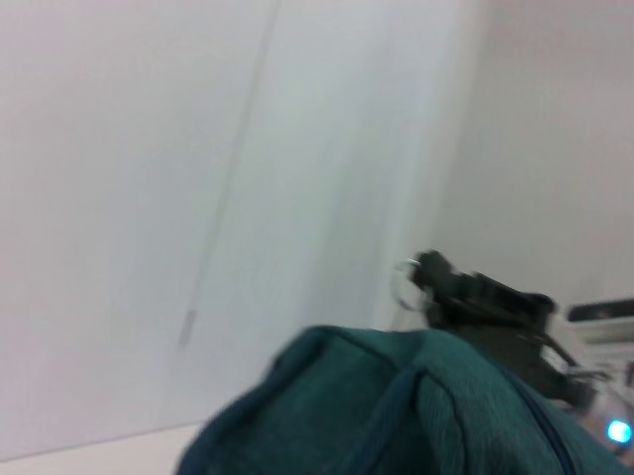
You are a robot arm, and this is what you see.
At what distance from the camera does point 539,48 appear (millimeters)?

1594 mm

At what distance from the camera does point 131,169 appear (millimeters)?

559 mm

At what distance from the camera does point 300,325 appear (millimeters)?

996 mm

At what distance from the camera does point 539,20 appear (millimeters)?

1603 mm

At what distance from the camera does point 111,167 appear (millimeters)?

536 mm

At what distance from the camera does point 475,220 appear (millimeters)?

1595 mm

